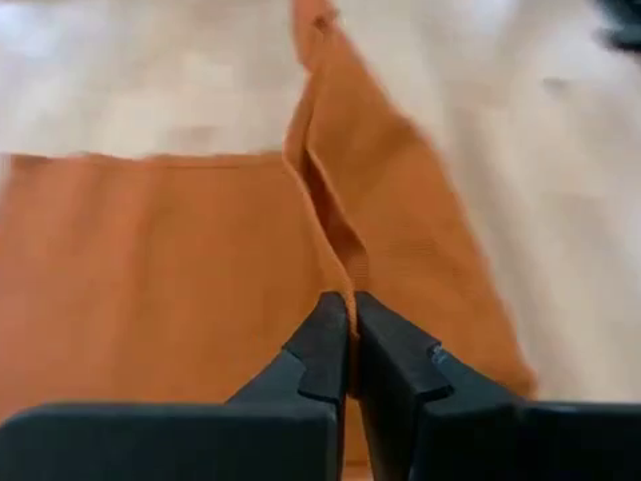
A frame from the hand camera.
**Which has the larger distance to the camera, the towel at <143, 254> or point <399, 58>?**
Point <399, 58>.

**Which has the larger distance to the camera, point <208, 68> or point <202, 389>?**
Point <208, 68>.

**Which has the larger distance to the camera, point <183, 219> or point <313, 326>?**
Point <183, 219>.

